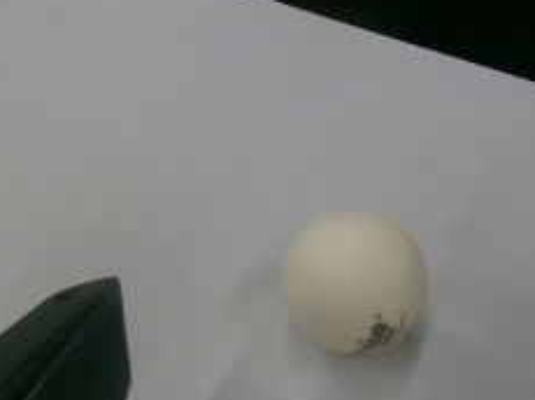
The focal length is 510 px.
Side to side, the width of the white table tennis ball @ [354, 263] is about 1.5 inches.
